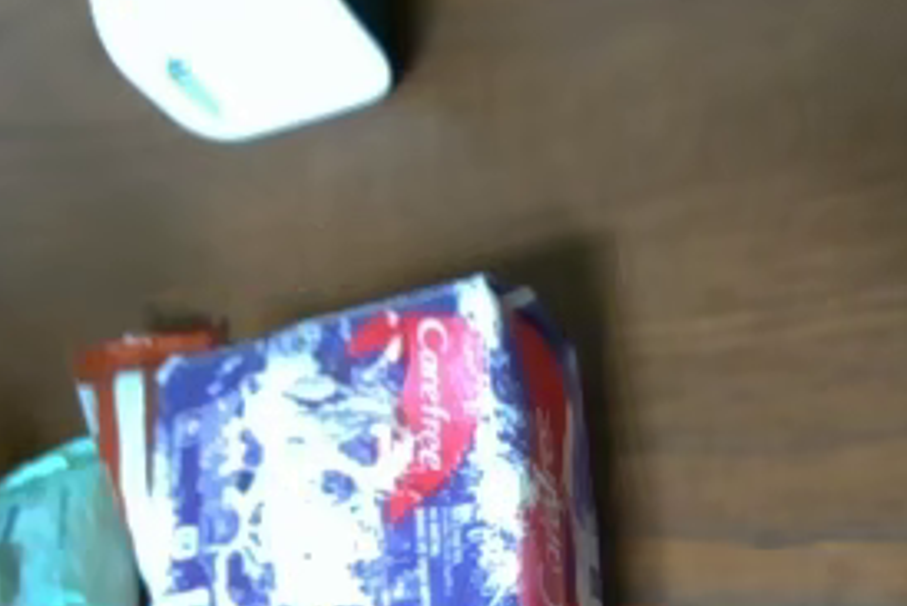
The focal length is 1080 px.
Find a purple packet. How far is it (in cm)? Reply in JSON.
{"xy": [375, 594], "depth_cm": 26.1}
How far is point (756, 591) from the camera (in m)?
0.287
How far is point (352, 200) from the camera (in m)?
0.367
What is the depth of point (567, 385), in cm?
29.8
